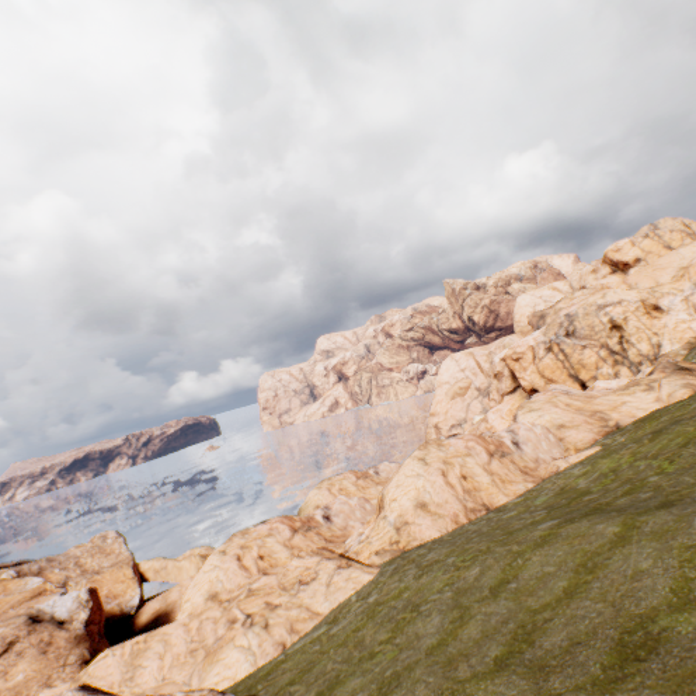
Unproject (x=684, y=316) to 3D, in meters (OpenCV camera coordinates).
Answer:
(45.68, -4.13, 57.98)

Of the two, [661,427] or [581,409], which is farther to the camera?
[581,409]

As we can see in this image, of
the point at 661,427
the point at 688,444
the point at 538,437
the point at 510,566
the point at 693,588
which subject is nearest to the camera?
the point at 693,588

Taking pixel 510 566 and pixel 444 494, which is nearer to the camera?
pixel 510 566

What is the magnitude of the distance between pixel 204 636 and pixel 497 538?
15.6 m

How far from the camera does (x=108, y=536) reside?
2792 inches

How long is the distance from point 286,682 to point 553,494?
1752 cm

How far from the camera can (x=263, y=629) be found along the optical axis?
2198cm

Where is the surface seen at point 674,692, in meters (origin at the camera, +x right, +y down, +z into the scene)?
(4.93, 5.21, 6.32)

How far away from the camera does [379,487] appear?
56696 mm

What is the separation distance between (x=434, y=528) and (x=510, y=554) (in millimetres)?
13209

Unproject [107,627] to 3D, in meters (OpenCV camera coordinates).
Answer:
(-26.03, 30.69, 50.14)

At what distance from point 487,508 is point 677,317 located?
48.3 m

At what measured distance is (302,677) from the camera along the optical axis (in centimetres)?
1649

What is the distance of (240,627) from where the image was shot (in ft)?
73.7

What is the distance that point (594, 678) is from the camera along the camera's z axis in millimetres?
7702

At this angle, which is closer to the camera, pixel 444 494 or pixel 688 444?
pixel 688 444

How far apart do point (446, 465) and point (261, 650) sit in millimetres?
16571

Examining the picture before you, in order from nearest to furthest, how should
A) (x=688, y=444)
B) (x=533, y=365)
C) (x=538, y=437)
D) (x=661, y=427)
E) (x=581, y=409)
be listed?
(x=688, y=444), (x=661, y=427), (x=538, y=437), (x=581, y=409), (x=533, y=365)

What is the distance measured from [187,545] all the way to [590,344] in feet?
242

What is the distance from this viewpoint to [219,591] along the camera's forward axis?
2960cm

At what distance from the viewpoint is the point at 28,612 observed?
117 feet

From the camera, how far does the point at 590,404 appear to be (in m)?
43.5
